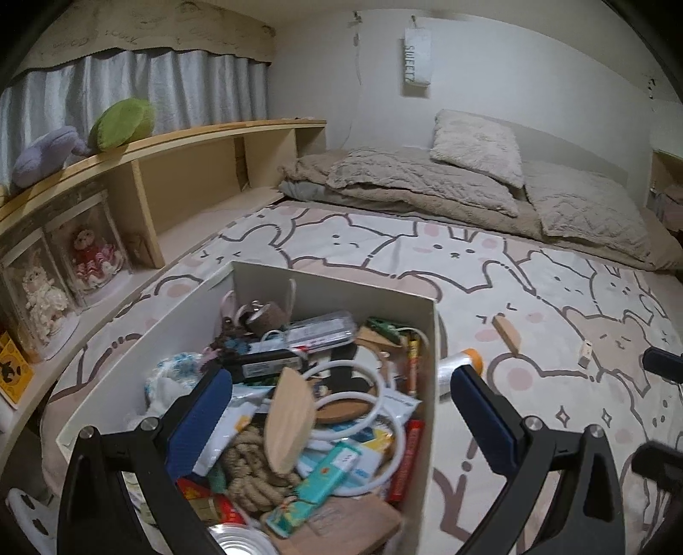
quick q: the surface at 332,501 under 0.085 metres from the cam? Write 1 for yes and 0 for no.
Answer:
0
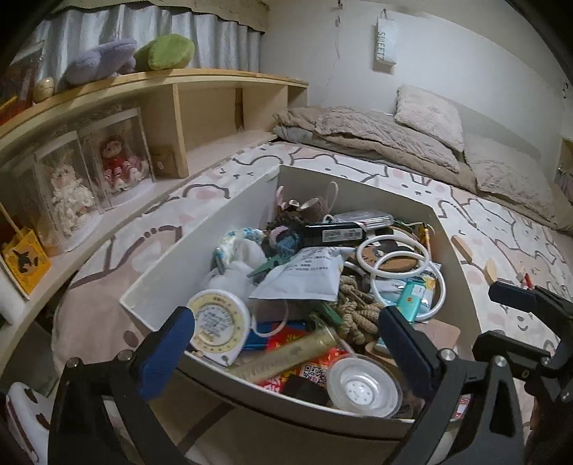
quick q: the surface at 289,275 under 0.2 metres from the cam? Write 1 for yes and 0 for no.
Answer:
1
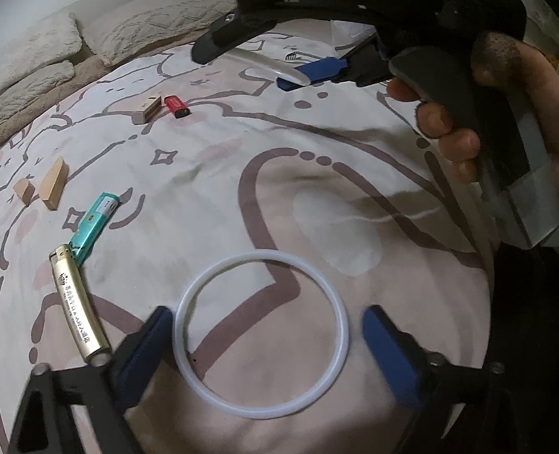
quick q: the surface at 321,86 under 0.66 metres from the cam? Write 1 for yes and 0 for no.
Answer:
1
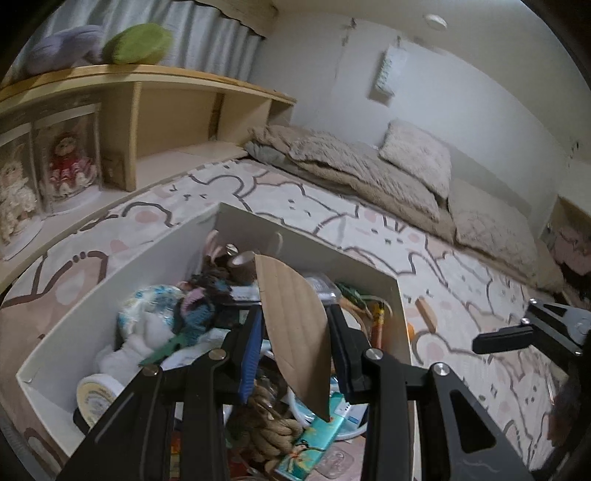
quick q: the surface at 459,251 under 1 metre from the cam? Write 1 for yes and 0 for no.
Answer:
1
